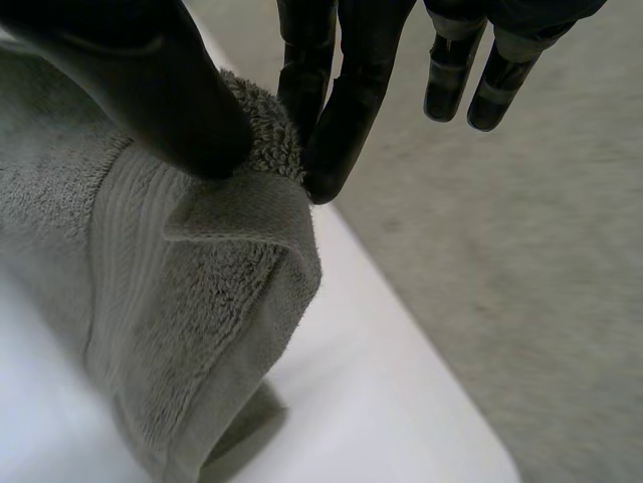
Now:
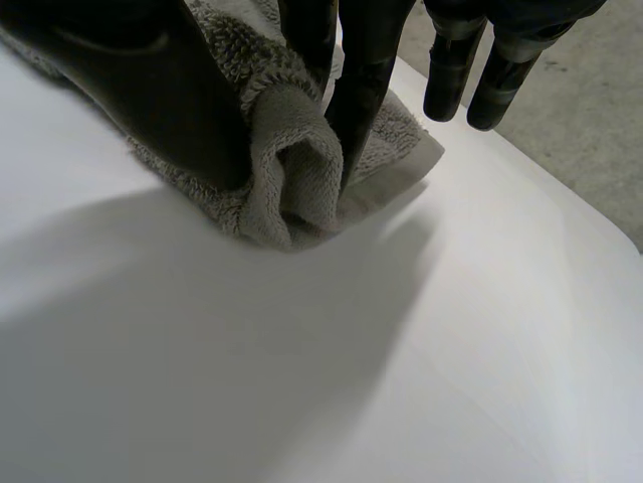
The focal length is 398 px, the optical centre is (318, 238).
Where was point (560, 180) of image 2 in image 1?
[475, 405]
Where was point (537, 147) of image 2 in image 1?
[461, 370]
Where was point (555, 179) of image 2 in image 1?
[469, 405]
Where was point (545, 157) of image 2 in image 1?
[466, 381]
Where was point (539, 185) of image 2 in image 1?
[433, 426]
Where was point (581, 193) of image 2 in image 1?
[490, 423]
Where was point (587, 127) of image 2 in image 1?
[502, 370]
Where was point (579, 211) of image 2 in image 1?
[466, 456]
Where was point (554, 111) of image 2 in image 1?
[479, 347]
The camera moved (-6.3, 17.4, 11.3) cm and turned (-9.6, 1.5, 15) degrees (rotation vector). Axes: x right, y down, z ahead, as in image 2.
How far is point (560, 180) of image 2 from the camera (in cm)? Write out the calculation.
Match in image 1: (475, 405)
Lens distortion: small
Without the rotation = (475, 405) rotated by (9.6, -1.5, -15) degrees = (484, 289)
Shift in y = 289 - 180 = 109 px
Pixels from centre = 289 - 238 = 51 px
Depth = (focal length * move down - pixels from centre * move ahead) / shift = (398 * 17.4 - 51 * 11.3) / 109 = (6925.2 - 576.3) / 109 = 6348.9 / 109 = 58.2 cm
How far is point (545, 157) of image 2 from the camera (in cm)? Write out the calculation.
Match in image 1: (466, 381)
Lens distortion: small
Without the rotation = (466, 381) rotated by (9.6, -1.5, -15) degrees = (471, 270)
Shift in y = 270 - 157 = 113 px
Pixels from centre = 270 - 238 = 32 px
Depth = (focal length * move down - pixels from centre * move ahead) / shift = (398 * 17.4 - 32 * 11.3) / 113 = (6925.2 - 361.6) / 113 = 6563.6 / 113 = 58.1 cm
